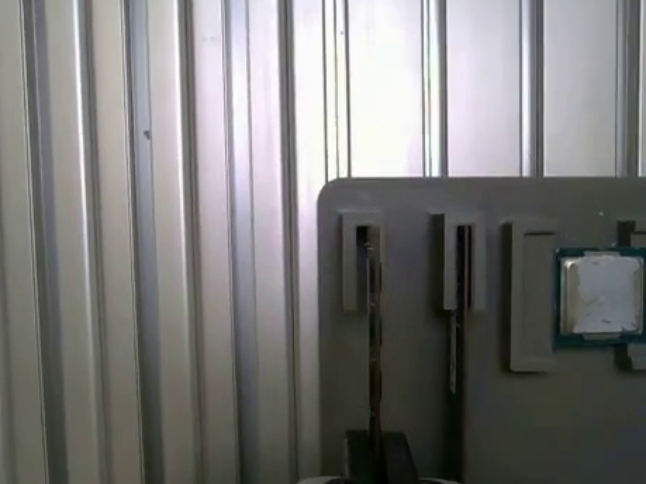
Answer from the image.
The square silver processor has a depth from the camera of 20.8 cm.
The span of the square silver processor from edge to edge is 3.2 cm.
